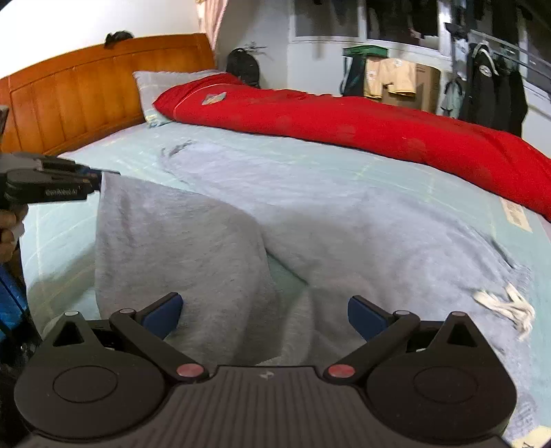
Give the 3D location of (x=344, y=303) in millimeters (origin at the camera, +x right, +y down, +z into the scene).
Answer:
(67, 59, 218)

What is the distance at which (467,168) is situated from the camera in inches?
19.19

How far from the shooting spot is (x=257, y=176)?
1.598 feet

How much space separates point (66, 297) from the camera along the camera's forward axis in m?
0.246

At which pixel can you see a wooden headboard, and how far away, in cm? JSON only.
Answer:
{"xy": [86, 90], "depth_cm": 94.4}

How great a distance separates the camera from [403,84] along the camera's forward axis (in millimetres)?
1300

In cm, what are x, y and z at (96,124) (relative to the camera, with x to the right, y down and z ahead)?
(-96.4, -62.8, 107.4)

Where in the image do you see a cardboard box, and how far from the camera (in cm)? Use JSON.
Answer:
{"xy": [427, 90], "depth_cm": 128.3}

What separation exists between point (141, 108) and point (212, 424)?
1624mm

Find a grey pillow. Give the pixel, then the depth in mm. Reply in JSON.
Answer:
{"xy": [155, 83], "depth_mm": 1153}

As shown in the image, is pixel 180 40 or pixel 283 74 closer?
pixel 180 40

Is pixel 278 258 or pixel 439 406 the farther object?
pixel 278 258

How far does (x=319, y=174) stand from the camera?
19.39 inches

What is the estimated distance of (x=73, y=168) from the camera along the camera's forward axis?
22.9 cm

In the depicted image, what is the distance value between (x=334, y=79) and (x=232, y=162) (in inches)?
88.54

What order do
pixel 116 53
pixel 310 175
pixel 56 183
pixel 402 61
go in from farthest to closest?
pixel 402 61, pixel 116 53, pixel 310 175, pixel 56 183

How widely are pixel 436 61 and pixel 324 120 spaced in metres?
1.940

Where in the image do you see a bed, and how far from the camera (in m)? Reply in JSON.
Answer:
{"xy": [241, 145], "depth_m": 0.696}

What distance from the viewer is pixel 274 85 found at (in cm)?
238.8

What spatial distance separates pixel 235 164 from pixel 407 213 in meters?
0.370

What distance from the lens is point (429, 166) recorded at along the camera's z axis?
0.566 m
